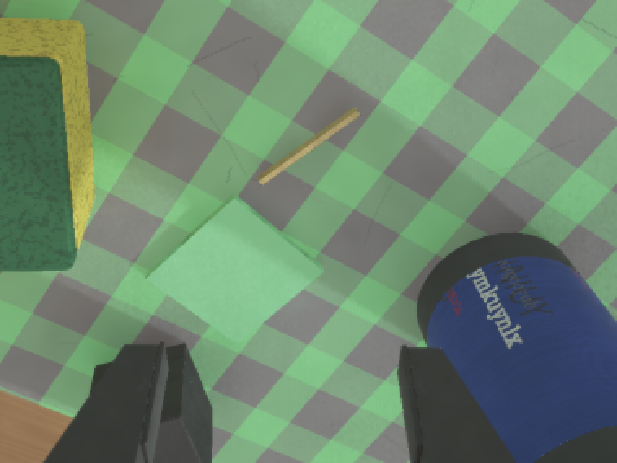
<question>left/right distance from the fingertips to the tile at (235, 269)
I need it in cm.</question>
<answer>left by 1.8 centimeters</answer>
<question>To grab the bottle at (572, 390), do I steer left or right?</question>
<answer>right</answer>
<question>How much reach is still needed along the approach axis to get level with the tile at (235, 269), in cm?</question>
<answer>approx. 8.9 centimeters</answer>
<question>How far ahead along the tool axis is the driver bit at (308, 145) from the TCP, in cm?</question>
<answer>approx. 9.9 centimeters</answer>
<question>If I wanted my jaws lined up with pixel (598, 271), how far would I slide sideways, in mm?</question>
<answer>right by 120 millimeters</answer>
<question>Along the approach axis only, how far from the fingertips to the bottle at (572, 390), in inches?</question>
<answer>approx. 1.1 inches</answer>
